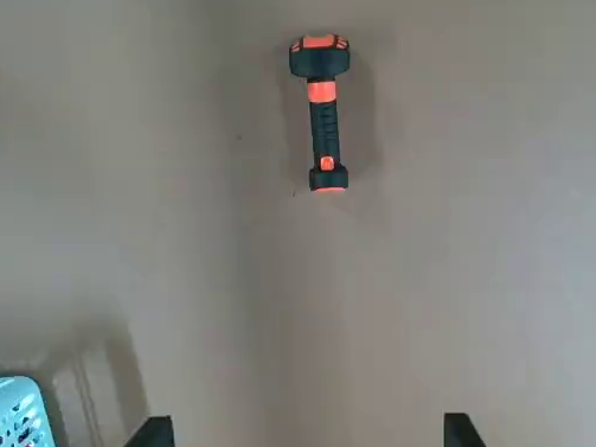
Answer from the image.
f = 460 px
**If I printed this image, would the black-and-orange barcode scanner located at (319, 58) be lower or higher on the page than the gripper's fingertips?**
Higher.

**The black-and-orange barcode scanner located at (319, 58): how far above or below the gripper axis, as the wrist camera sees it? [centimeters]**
22.7 cm up.

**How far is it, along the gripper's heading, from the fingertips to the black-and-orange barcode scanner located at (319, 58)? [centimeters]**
36.9 cm.

